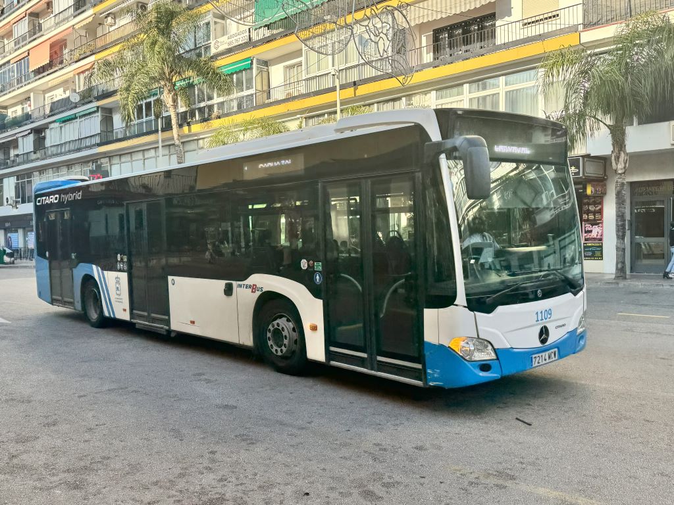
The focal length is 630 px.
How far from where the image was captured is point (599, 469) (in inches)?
170

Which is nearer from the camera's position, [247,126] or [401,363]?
[401,363]

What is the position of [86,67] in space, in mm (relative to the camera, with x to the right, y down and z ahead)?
(-17247, -12760, 43438)

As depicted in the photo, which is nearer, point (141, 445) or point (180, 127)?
point (141, 445)

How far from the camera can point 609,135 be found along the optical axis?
20.1 metres

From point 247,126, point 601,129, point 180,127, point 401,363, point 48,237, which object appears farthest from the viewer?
point 180,127

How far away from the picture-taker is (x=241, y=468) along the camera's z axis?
14.8ft

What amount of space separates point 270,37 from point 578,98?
16.5m

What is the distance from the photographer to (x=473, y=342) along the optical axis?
5.49 metres

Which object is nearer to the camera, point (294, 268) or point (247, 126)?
point (294, 268)

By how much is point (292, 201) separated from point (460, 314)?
2.52 m

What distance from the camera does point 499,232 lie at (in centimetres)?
570

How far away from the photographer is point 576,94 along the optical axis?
58.1 ft

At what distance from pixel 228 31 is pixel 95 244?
25081 mm

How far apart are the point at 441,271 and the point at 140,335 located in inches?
271

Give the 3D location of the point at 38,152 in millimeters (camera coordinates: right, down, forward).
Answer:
(-22641, -7564, 47844)

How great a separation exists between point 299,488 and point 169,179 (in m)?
6.04

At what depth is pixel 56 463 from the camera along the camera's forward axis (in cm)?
468

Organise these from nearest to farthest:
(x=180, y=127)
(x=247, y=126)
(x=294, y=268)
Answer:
(x=294, y=268), (x=247, y=126), (x=180, y=127)

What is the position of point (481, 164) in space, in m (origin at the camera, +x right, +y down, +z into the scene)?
(1.20, -0.73, 5.26)

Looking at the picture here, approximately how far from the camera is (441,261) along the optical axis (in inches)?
218

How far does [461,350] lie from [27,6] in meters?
55.6

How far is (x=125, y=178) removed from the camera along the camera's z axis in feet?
33.6
